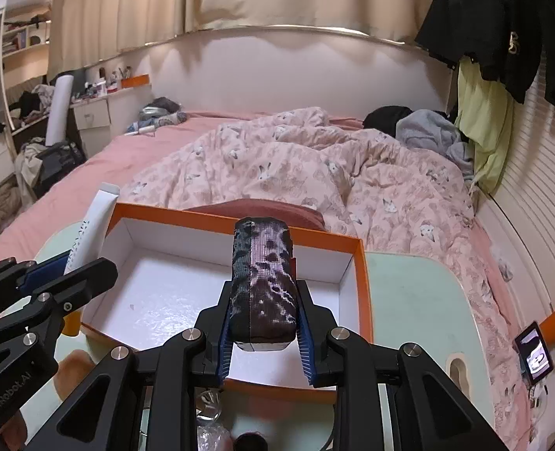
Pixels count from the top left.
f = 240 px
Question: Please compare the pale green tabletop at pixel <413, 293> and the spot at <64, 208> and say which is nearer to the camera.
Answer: the pale green tabletop at pixel <413, 293>

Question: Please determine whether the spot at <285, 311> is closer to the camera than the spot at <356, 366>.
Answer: no

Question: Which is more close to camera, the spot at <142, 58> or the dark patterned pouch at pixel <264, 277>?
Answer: the dark patterned pouch at pixel <264, 277>

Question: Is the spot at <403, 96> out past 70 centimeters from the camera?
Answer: yes

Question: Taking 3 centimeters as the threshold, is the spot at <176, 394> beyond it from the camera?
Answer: yes

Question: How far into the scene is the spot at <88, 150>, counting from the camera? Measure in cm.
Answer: 119.9 centimeters

